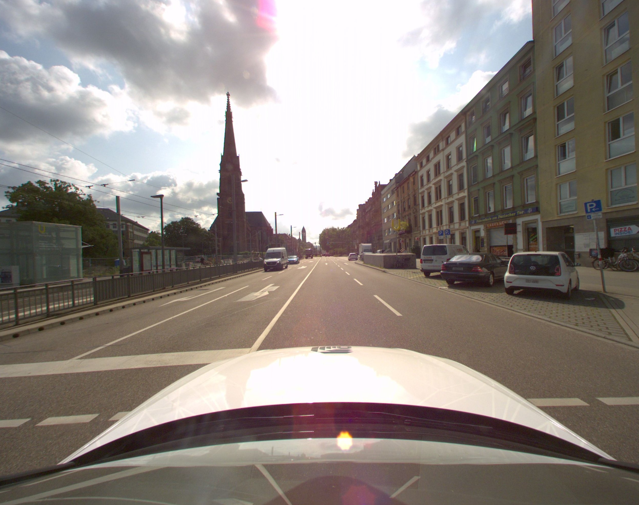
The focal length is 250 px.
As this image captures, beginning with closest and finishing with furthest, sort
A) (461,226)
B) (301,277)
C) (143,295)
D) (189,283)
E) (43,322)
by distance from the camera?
1. (43,322)
2. (143,295)
3. (189,283)
4. (301,277)
5. (461,226)

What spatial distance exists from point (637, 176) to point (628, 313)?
12.9 meters

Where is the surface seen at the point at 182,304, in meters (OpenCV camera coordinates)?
(-4.90, 1.86, 9.07)

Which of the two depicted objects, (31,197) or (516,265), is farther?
(31,197)

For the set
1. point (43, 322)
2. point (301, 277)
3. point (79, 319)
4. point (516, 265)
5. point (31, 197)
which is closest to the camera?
point (43, 322)

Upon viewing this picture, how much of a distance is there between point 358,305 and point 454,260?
642cm

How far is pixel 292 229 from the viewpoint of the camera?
208 feet

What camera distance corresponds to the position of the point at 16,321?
716cm

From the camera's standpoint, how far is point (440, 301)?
7591mm

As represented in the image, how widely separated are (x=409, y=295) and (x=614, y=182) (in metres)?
15.4

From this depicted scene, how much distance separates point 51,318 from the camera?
7.29m

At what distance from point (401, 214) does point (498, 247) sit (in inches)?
1051

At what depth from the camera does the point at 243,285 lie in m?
14.7

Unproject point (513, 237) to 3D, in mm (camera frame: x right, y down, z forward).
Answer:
(17172, -1290, 21205)

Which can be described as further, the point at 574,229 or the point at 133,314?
the point at 574,229

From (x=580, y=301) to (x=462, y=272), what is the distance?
3.80 metres

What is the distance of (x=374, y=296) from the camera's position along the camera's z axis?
8.77 metres

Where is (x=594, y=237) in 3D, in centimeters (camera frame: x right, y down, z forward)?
(1689, -89, 1452)

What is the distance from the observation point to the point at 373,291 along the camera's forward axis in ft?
32.5

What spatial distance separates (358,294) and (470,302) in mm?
3593

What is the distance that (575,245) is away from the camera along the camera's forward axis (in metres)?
15.7

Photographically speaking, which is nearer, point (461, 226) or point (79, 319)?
point (79, 319)

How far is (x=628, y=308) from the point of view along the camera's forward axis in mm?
5928
